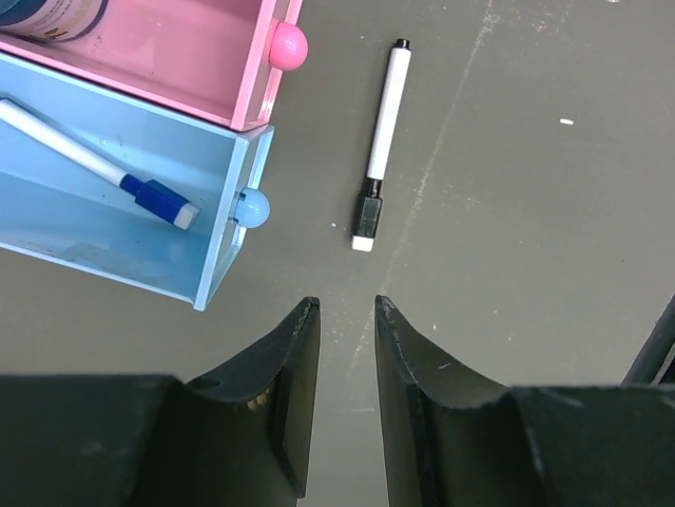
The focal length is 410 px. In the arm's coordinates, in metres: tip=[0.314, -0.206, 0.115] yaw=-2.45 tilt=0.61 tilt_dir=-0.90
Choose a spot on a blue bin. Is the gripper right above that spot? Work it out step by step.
Blue bin: at (64, 217)
Spot straight below the gripper: (345, 243)
Error right in the image: about -0.137 m
Error up in the image: about 0.024 m
Image right, in the arm's axes = (cos(yaw), sin(yaw)) = (cos(-2.45), sin(-2.45)) = (-0.770, -0.638)
Image up, in the arm's axes = (-sin(yaw), cos(yaw)) = (0.638, -0.770)
Move = error right * image right + error up * image up = -0.137 * (-0.770, -0.638) + 0.024 * (0.638, -0.770) = (0.121, 0.069) m
Goal = tip + move = (0.314, -0.206) + (0.121, 0.069) = (0.435, -0.137) m
Length of the move = sqrt(0.121^2 + 0.069^2) = 0.139 m
Lined up (within 0.02 m)? 0.139 >= 0.02, so no
